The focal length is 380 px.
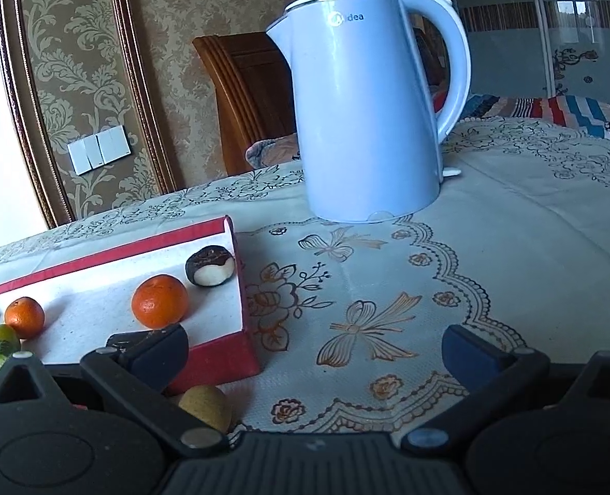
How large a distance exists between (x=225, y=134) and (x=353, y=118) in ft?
3.203

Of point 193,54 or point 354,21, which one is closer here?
point 354,21

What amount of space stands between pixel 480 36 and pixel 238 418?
372.1 centimetres

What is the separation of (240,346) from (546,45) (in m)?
3.598

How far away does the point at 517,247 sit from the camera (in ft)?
0.901

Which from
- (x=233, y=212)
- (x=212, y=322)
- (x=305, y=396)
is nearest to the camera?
(x=305, y=396)

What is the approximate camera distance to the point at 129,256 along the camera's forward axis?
1.182 feet

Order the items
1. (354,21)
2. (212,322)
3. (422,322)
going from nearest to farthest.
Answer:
(422,322) → (212,322) → (354,21)

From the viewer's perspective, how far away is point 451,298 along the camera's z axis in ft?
0.794

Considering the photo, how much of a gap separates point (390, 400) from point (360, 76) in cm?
28.1

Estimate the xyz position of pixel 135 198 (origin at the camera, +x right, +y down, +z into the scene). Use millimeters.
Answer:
(-495, -139, 1050)

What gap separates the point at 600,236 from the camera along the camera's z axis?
254mm

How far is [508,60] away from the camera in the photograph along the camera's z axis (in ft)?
9.245

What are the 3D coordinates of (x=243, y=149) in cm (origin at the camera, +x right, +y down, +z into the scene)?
(-20.2, -31.8, 121.6)

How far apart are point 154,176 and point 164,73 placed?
13.51 inches

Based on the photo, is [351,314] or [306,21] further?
[306,21]

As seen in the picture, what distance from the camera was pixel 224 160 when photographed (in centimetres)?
130.7

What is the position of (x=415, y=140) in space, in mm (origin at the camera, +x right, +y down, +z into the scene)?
(110, -106, 363)

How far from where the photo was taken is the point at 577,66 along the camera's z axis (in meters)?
2.423

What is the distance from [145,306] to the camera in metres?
0.260

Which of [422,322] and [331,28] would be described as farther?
[331,28]

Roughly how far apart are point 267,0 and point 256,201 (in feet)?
4.190

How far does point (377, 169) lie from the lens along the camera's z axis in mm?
364
